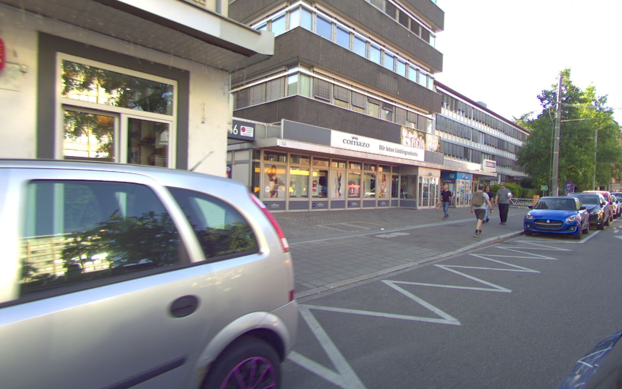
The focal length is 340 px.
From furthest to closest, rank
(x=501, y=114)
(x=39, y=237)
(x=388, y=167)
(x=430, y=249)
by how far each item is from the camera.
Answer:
(x=501, y=114) → (x=388, y=167) → (x=430, y=249) → (x=39, y=237)

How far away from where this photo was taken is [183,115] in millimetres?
6177

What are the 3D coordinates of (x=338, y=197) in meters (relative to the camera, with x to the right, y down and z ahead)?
(1.52, 0.15, 18.79)

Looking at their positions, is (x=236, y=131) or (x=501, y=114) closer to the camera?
(x=236, y=131)

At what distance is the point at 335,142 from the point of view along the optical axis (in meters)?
16.4

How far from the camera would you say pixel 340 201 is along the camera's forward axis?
62.2 ft

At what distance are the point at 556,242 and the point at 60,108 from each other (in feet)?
42.6

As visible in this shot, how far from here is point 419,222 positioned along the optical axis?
1468 cm

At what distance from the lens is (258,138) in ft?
48.7

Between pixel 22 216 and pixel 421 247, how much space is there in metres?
8.78

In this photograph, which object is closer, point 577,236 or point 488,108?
point 577,236

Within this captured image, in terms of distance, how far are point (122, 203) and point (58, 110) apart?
4456 millimetres

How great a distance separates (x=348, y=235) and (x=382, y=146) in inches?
396

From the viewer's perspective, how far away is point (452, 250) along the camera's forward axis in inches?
346

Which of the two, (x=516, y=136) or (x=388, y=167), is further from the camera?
(x=516, y=136)

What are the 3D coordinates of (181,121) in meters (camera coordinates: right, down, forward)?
(-2.31, -1.26, 6.14)

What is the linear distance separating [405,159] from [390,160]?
0.95 metres

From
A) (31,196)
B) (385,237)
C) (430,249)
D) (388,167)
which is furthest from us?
(388,167)

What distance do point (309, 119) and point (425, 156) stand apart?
10.3 meters

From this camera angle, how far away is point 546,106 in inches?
1533

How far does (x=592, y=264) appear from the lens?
7.40 metres

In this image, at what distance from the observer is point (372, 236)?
10.3 m

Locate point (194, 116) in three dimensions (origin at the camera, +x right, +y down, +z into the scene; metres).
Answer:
(-2.16, -1.40, 6.38)
